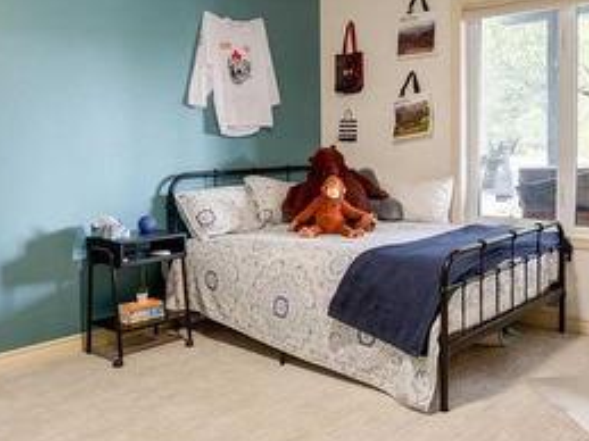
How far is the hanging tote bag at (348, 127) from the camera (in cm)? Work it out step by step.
Opposite edges: (348, 107), (347, 143)
Physical size ≈ 25.5 cm
Size in the image = √((348 - 347)² + (143 - 107)²) = 36 px
Focal length ≈ 670 px
Distance = focal length × physical size / size in the image = 670 × 25.5 / 36 = 474.6 cm
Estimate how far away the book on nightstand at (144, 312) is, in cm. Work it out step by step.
Opposite edges: (118, 314), (164, 307)
Physical size ≈ 24.8 cm
Size in the image = √((164 - 118)² + (314 - 307)²) = 47 px
Distance = focal length × physical size / size in the image = 670 × 24.8 / 47 = 353.5 cm
